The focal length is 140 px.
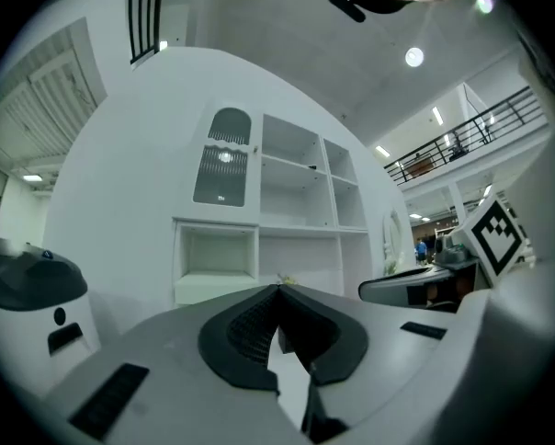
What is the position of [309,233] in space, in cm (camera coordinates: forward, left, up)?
(69.5, -16.1, -5.9)

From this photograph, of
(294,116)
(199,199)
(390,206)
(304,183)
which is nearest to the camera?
(199,199)

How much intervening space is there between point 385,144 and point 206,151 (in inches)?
271.51

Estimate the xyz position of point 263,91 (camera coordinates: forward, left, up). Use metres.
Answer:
(1.027, 0.130, 1.268)

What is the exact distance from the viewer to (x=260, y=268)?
27.48 inches

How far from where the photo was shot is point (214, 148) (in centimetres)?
47.2

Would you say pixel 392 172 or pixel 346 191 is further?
pixel 392 172

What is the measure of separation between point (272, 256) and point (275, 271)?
0.081 metres

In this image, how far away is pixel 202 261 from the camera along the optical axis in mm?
582

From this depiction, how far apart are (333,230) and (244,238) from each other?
1.387 feet

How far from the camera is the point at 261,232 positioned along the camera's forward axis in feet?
2.003

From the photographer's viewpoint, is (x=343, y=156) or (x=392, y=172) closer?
(x=343, y=156)

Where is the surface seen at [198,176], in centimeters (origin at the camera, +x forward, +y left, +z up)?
(43.1, 27.5, 15.8)

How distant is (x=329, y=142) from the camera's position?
821 millimetres

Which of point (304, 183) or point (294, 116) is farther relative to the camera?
point (294, 116)

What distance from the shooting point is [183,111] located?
66.8cm

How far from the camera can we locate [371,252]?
0.743 metres

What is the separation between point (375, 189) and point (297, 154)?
3.517 feet

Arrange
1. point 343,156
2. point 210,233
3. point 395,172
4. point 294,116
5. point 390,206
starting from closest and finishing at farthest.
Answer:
point 210,233
point 343,156
point 294,116
point 390,206
point 395,172

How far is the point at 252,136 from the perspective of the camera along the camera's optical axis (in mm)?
553

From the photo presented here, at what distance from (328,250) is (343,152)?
2.372 ft

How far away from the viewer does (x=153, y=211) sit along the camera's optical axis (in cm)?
53.0

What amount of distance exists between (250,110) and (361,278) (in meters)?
1.150
